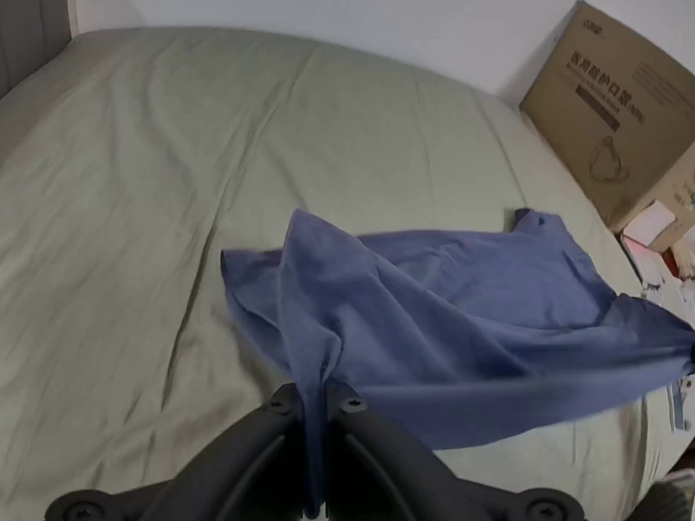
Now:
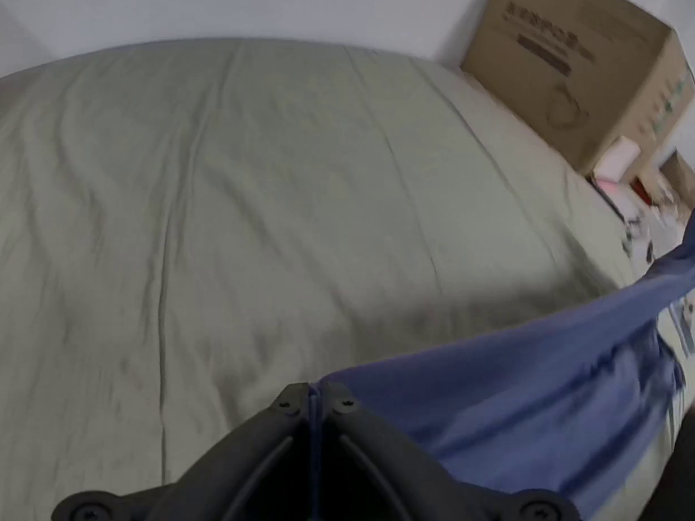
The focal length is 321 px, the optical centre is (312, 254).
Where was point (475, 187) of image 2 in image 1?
[499, 215]
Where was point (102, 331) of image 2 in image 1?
[156, 252]
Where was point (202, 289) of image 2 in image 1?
[245, 239]
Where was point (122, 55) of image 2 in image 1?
[209, 35]
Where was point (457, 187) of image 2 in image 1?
[481, 211]
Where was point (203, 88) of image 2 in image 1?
[277, 81]
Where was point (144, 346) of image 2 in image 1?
[188, 271]
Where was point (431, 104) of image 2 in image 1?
[479, 135]
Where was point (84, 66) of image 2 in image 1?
[173, 37]
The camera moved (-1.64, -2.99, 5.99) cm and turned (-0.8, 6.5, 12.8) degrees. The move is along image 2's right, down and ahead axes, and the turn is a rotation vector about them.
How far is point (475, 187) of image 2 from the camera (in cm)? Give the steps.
Match in image 1: (499, 215)
Lens distortion: too large to triangulate
Depth ≈ 44.2 cm
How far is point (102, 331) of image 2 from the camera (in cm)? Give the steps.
Match in image 1: (156, 252)
Lens distortion: too large to triangulate
Depth ≈ 22.1 cm
